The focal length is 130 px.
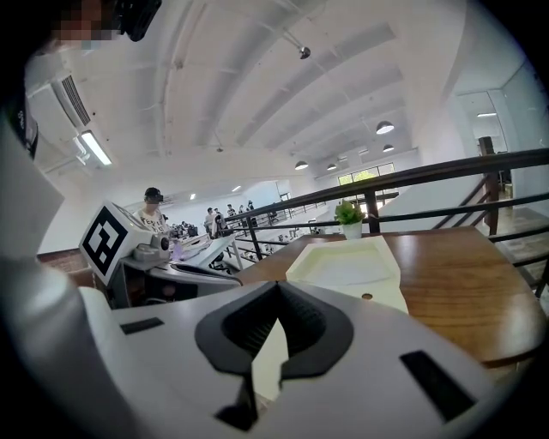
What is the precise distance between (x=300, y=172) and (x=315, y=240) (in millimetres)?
5358

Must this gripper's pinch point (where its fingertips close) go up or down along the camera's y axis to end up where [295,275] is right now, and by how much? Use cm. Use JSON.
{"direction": "down", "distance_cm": 13.3}

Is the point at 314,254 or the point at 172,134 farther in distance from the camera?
the point at 172,134

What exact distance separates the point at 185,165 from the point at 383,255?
459.5cm

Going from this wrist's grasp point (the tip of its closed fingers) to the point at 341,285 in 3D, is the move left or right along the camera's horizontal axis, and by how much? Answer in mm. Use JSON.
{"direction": "right", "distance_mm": 191}

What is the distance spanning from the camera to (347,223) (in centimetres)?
57.4

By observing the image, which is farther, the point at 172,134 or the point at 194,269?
the point at 172,134

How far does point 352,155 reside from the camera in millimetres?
5037

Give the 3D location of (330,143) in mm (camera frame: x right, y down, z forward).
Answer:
(2244, -3118, 4778)

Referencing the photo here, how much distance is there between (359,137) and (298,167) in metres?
3.083

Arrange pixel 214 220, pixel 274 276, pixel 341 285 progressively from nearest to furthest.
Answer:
pixel 341 285 → pixel 274 276 → pixel 214 220

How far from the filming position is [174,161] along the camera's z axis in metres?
3.095

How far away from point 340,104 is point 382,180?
3.984m

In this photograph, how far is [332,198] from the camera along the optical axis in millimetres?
779

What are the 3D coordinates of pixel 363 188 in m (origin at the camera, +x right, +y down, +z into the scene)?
(0.466, -0.161, 0.618)

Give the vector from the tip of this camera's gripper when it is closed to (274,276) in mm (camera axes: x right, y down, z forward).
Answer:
(-5, 181, 385)

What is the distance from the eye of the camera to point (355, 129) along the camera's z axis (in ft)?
12.571

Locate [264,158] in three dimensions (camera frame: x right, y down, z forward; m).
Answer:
(-0.472, -2.278, 4.668)

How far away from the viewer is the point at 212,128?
9.389 ft

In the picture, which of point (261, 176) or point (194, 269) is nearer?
point (194, 269)

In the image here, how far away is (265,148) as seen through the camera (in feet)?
15.226

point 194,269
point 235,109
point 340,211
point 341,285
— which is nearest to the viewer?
point 194,269

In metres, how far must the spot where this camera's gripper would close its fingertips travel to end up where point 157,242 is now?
0.147

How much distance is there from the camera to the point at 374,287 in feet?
0.868

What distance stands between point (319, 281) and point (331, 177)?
6.486 meters

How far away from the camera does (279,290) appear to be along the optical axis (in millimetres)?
97

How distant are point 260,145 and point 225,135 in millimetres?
1387
